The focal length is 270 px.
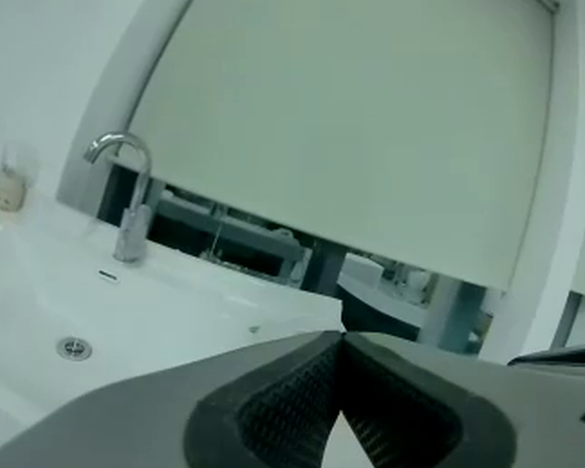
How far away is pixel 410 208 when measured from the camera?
856 mm

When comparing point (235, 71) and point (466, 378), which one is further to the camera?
point (235, 71)

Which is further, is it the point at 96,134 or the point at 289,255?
the point at 289,255

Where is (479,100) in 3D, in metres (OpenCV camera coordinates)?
(0.718, -0.514, 0.820)

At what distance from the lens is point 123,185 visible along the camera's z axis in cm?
88.6

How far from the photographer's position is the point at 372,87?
79.1cm

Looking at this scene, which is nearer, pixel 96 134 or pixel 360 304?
pixel 96 134

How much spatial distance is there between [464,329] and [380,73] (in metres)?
1.340

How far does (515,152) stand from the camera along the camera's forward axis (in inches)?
33.89

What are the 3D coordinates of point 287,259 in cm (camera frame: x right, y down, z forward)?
(-2.4, 13.1, 141.9)

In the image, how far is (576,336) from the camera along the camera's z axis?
1175mm

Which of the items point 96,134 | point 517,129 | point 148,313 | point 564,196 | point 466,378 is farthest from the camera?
point 517,129

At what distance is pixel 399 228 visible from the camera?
861mm

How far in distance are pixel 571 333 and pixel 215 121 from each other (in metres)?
2.349

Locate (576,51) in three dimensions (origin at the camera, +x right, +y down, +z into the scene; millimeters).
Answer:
(1330, -846, 683)

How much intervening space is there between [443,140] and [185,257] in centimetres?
89.6

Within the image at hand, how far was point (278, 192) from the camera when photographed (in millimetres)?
819

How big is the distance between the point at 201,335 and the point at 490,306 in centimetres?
150.9

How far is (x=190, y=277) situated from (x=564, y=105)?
159.1 centimetres

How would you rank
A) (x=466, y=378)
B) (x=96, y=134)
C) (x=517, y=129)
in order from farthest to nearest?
(x=517, y=129) → (x=96, y=134) → (x=466, y=378)

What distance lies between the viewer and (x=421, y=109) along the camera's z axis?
2.660ft

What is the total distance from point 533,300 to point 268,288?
39.68 inches

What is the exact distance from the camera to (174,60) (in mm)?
741
